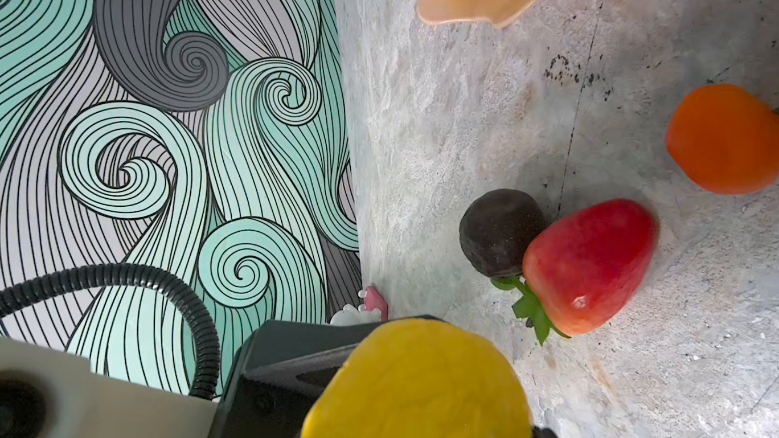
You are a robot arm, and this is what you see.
Tip to tip, the red strawberry near (585, 262) measures about 8.3 cm.
In the real scene, the dark round fruit near (505, 222) and the red strawberry near (585, 262) are separated by 6.0 cm, point to point.
